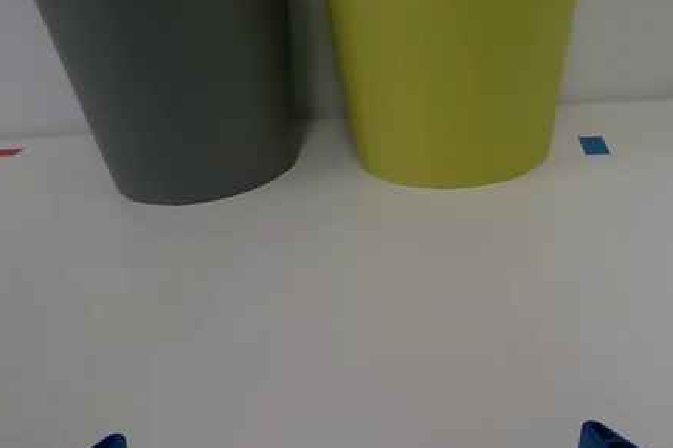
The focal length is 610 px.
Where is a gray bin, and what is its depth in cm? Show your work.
Location: (177, 20)
Endpoints: (48, 30), (289, 12)
Span in the image = sqrt((289 - 48)^2 + (30 - 12)^2) = 242 px
True span ≈ 16.8 cm
Distance from the camera = focal length * true span / span in the image = 610 * 16.8 / 242 = 42.3 cm
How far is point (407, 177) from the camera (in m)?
0.448
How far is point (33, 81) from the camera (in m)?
0.604
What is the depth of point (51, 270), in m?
0.399
